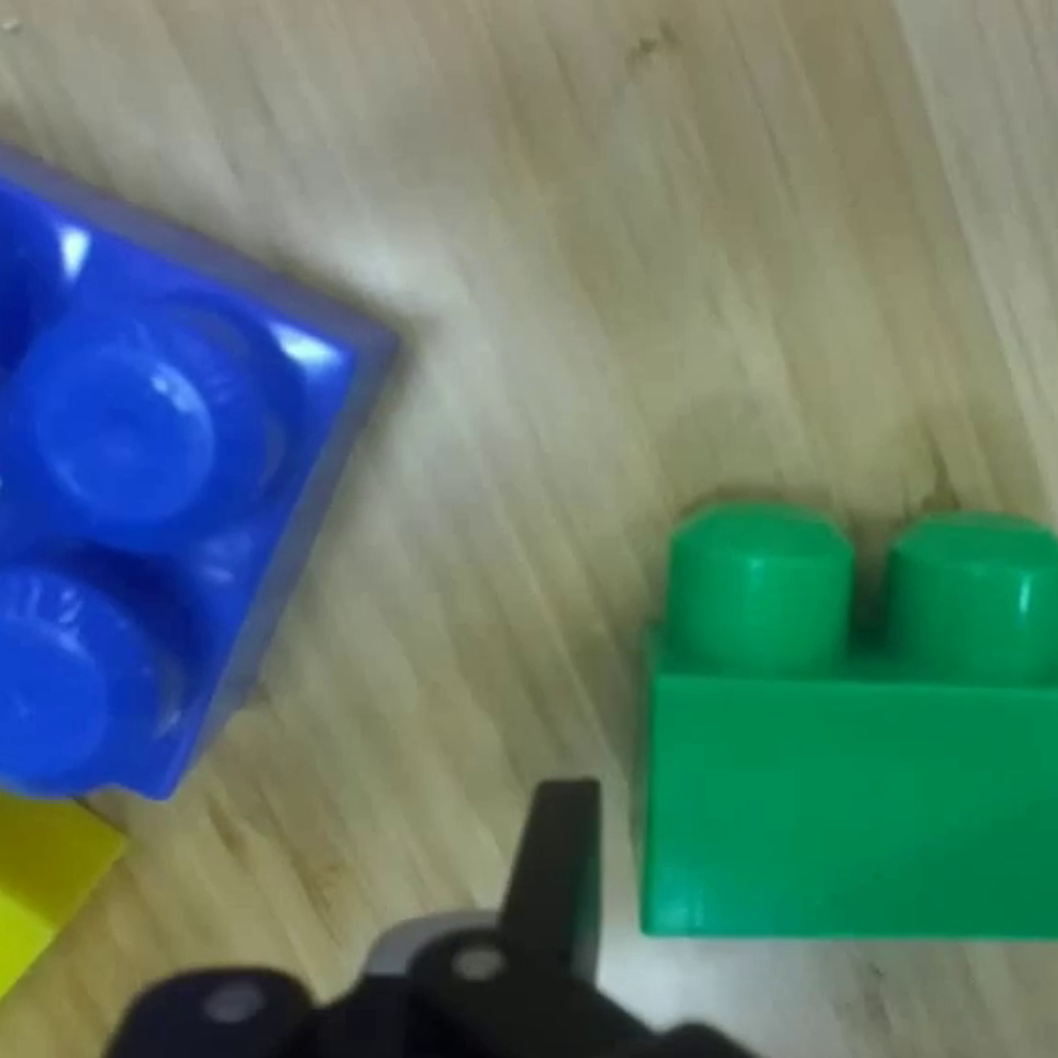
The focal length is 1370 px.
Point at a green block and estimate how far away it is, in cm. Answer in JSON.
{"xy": [870, 799], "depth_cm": 18.5}
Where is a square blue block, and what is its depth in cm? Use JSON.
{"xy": [4, 443], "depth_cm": 15.2}
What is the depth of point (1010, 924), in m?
0.191
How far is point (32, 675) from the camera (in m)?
0.144
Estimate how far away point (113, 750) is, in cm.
14.9
